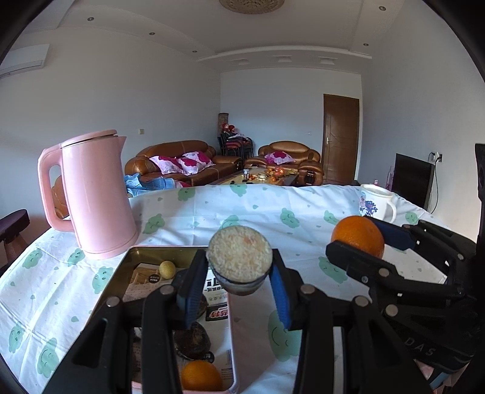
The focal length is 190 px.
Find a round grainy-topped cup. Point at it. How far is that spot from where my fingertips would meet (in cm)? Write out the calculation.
Where the fingertips would meet: pixel (236, 255), depth ≈ 13.1 cm
Round grainy-topped cup: pixel (239, 255), depth ≈ 9.8 cm
Ahead = object depth - fingertip depth = 9.8 - 13.1 = -3.3 cm
Right of the fingertips ≈ 0.2 cm
Down from the fingertips ≈ -0.9 cm
Total distance = √(ahead² + right² + down²) = √((-3.3)² + 0.2² + (-0.9)²) = 3.4 cm
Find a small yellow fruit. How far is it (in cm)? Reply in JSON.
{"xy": [167, 267], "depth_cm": 24.3}
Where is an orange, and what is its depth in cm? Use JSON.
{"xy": [356, 232], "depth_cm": 11.1}
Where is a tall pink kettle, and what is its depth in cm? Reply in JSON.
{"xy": [102, 222], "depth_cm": 26.6}
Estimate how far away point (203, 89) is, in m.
3.60
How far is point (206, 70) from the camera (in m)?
3.48
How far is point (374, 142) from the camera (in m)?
2.63
